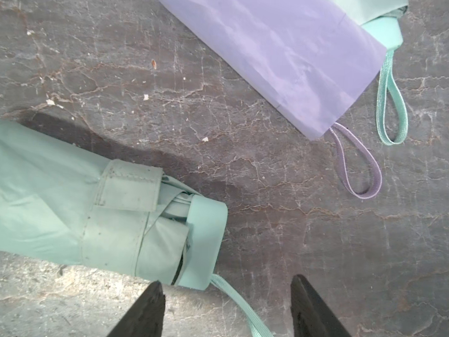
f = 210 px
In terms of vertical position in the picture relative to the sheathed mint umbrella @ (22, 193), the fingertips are further down.
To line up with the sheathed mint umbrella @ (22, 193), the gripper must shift left.
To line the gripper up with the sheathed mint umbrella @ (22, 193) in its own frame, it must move 35 mm up.
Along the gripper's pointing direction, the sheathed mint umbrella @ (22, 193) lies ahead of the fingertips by 26 mm.
